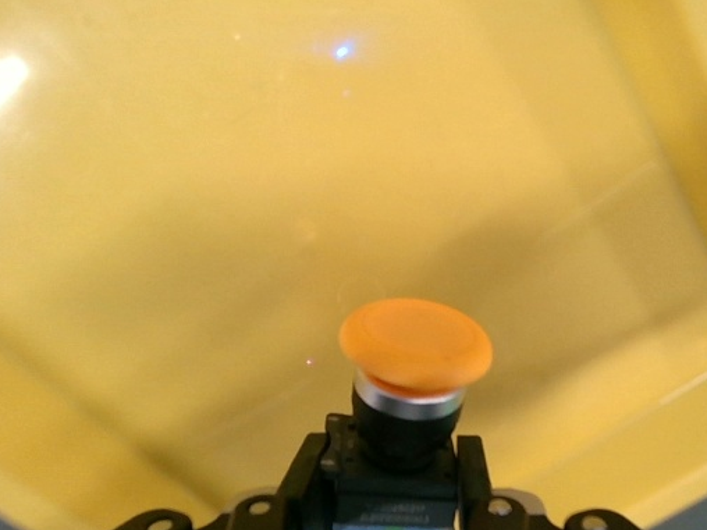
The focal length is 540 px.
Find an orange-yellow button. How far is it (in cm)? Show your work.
Location: (415, 347)
Opposite edges: (341, 347), (490, 347)
Size in pixels = 490 - 341 = 149 px
True size ≈ 3.6 cm
Distance = focal length × true size / size in pixels = 540 × 3.6 / 149 = 13.0 cm
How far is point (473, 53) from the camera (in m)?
0.156
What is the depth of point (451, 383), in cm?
12.5
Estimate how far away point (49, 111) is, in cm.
15.0
